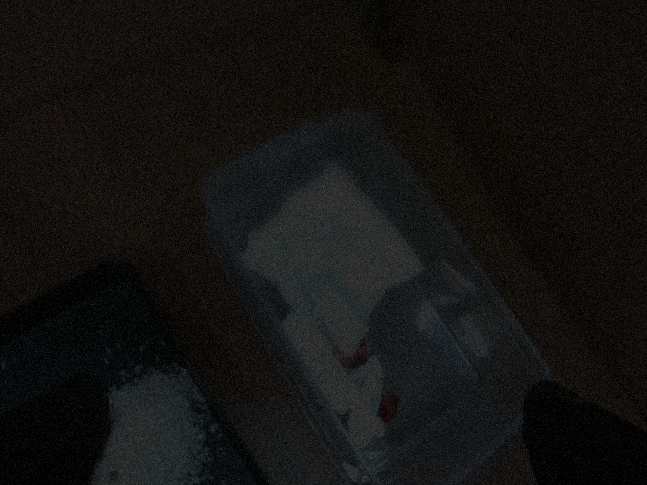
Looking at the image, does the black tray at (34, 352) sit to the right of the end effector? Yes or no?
No
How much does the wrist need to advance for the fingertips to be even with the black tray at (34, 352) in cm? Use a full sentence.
The forward offset of the black tray at (34, 352) from the gripper's fingertips along the gripper's pointing direction is 23.7 centimeters.
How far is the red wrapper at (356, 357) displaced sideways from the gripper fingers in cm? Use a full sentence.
The left/right gap between the gripper fingers and the red wrapper at (356, 357) measures 3.5 centimeters right.
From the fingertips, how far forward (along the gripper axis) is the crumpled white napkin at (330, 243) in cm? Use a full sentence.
In the gripper's forward direction, the gap from the tips to the crumpled white napkin at (330, 243) measures 33.3 centimeters.
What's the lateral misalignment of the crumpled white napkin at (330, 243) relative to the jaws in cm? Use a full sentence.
To be in line with the crumpled white napkin at (330, 243), the fingertips should slide 1.1 centimeters right.
